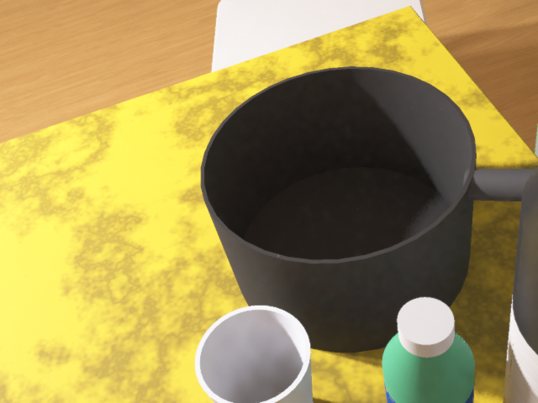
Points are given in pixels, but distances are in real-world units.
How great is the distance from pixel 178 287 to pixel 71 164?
212 mm

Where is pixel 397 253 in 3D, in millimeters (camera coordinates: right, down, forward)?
(82, 33, 486)

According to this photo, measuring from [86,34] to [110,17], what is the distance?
0.112 metres

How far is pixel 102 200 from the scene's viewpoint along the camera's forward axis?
0.730m

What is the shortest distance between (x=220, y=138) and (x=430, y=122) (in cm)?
16.8

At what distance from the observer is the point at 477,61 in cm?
210.7

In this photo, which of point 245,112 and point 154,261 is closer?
point 245,112

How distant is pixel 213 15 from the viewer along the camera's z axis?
8.209 feet

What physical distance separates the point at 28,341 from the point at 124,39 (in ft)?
6.556

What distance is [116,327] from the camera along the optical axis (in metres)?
0.625

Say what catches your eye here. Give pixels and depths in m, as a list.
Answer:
- pot (348, 199): 0.668 m

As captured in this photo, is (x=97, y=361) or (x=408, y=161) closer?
(x=97, y=361)

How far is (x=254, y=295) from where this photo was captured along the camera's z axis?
56.7 centimetres

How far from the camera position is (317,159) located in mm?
683

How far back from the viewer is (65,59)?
8.163ft

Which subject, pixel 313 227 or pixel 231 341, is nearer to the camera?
pixel 231 341

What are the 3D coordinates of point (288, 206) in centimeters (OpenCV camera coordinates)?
(1.8, 0.5, 67.4)

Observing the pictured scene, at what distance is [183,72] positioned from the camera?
2321 millimetres
